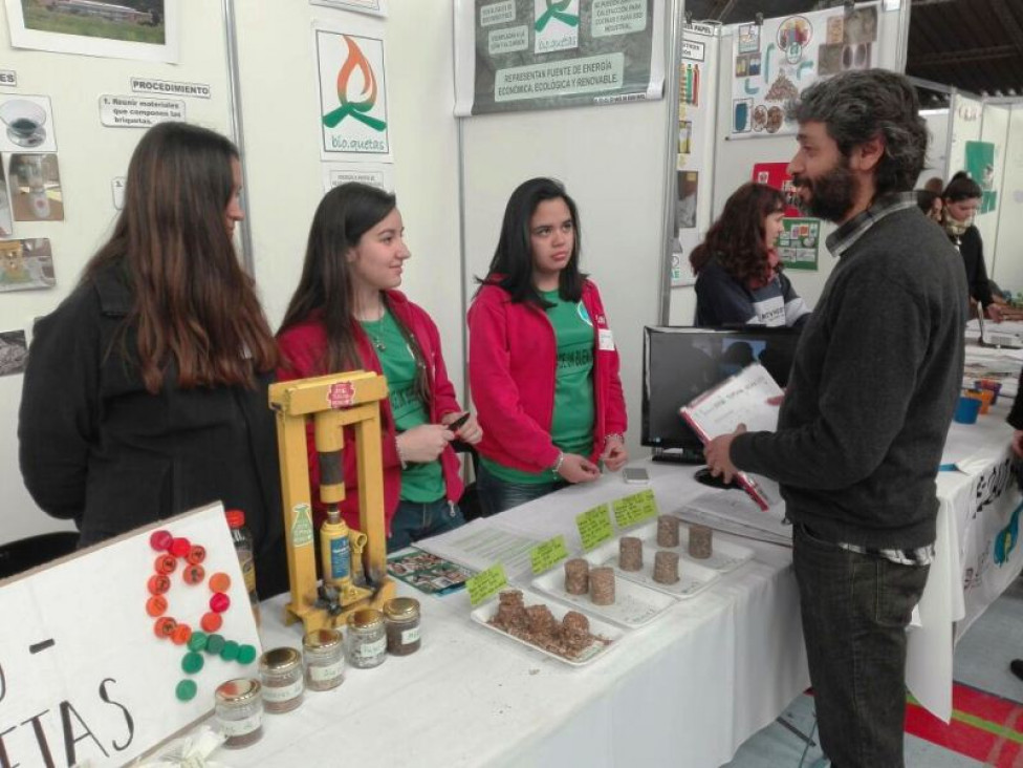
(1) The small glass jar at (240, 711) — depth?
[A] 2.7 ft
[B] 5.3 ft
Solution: [B] 5.3 ft
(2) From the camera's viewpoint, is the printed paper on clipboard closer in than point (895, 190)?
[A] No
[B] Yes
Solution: [A] No
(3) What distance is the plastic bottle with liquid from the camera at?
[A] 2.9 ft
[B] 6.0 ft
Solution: [B] 6.0 ft
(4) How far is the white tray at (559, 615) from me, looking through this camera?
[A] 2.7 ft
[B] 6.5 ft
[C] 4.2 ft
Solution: [B] 6.5 ft
